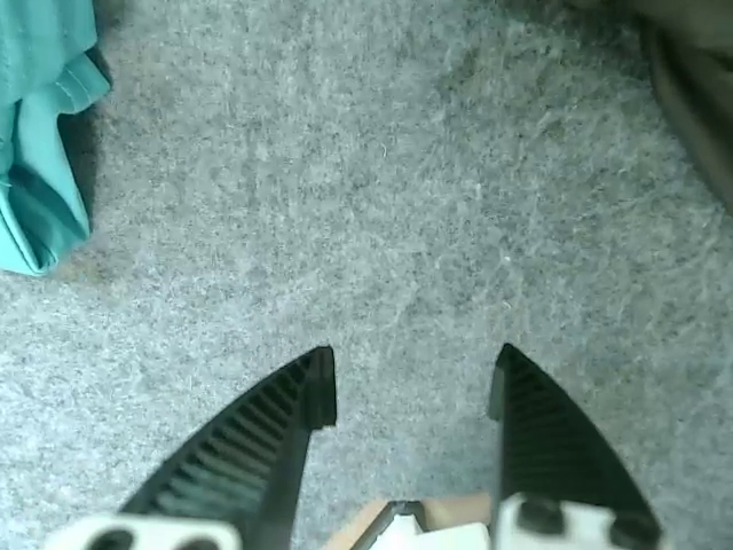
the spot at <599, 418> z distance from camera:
240 mm
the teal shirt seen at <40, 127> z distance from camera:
176 mm
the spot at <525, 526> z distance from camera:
74 mm
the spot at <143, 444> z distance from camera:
244 mm
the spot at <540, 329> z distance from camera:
224 mm
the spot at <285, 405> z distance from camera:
110 mm
